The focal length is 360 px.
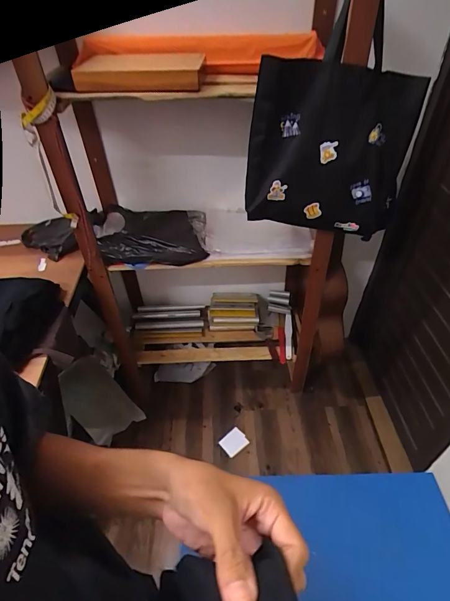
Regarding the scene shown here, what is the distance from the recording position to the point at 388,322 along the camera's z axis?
5.782 feet

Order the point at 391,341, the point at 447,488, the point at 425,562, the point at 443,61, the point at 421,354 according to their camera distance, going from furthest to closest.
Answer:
the point at 391,341 → the point at 421,354 → the point at 443,61 → the point at 447,488 → the point at 425,562

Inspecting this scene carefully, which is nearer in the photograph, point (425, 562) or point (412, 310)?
point (425, 562)

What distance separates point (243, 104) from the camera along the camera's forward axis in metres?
1.077

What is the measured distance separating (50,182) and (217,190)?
0.618m

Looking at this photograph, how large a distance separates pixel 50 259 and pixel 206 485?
118.1cm

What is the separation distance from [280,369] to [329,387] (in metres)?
0.251

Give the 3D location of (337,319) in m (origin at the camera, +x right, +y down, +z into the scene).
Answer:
(0.476, 0.080, 1.524)

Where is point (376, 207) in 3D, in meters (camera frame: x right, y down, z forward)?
(0.486, -0.298, 1.155)

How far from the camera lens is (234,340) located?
5.638ft

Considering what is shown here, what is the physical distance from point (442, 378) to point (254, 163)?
3.612ft

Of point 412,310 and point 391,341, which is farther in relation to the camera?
point 391,341

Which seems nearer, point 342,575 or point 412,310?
point 342,575

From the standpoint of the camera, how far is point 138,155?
139.2cm

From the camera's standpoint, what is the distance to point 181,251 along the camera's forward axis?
1199 mm

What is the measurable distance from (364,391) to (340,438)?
1.071 ft

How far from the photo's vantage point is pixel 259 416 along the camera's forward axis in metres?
1.668

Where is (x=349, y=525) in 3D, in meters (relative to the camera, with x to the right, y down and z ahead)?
(0.243, 0.438, 0.701)

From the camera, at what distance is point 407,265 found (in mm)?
1548

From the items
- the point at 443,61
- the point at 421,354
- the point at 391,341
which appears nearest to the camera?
the point at 443,61

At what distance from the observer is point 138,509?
317mm

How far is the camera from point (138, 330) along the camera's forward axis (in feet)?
5.500

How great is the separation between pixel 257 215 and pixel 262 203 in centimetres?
4.6
